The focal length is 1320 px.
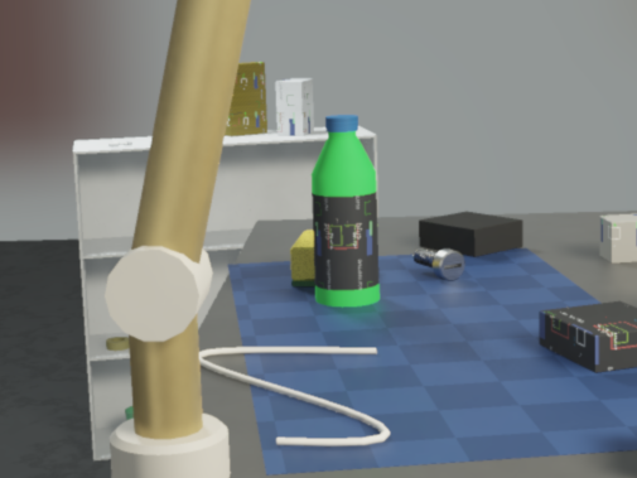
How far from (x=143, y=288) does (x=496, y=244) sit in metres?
0.742

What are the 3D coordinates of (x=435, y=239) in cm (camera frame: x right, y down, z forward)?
(12.8, 0.0, 145.3)

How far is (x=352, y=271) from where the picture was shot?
120.9cm

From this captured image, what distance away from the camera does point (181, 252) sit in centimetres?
75.1

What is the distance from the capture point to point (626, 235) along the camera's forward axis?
53.26 inches

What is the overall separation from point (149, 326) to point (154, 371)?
3.1 cm

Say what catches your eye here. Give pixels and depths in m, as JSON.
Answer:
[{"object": "bolt", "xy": [442, 262], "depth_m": 1.292}, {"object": "box", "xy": [471, 233], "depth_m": 1.409}]

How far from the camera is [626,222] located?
1350mm

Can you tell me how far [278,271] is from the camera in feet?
4.504

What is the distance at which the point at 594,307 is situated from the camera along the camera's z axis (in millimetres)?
1066

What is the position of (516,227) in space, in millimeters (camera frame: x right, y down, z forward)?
(215, -12, 1444)

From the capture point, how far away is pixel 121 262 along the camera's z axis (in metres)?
0.742

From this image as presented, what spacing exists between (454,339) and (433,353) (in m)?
0.044

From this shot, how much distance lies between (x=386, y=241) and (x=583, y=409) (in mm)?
625

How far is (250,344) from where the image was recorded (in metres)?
1.097
